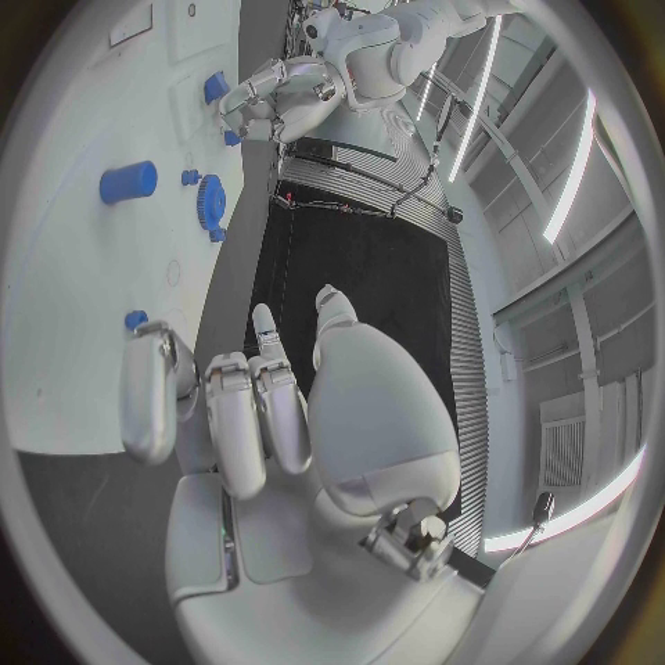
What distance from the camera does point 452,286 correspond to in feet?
5.065

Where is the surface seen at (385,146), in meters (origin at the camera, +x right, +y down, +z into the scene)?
(0.255, -0.635, 0.623)

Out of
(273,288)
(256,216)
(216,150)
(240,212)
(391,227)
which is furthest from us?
(391,227)

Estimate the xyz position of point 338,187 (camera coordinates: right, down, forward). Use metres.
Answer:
(0.094, -0.850, 1.220)

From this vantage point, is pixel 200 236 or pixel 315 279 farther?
pixel 315 279

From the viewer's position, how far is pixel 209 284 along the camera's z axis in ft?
0.868

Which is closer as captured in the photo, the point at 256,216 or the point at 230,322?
the point at 230,322

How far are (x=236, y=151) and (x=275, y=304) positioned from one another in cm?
83.3

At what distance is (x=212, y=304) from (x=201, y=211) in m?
0.137

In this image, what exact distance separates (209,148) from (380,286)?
1.226 m

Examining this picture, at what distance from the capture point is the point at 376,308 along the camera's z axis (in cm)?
124.0

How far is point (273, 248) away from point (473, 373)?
1893 mm

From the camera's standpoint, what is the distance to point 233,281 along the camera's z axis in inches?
15.75

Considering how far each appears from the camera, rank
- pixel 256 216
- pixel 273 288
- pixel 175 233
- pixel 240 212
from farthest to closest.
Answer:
pixel 273 288 > pixel 256 216 > pixel 240 212 > pixel 175 233

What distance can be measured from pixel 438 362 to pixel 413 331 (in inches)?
12.46

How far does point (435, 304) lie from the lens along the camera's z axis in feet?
4.641

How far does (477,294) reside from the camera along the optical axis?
182.3 cm

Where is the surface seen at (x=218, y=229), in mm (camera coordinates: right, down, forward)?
(-161, -123, 237)

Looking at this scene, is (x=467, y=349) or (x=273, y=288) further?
(x=467, y=349)

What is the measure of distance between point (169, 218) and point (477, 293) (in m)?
2.647

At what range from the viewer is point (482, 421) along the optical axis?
4.406 ft

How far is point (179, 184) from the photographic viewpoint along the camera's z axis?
137 millimetres

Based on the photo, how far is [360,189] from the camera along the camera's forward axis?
127.2 centimetres
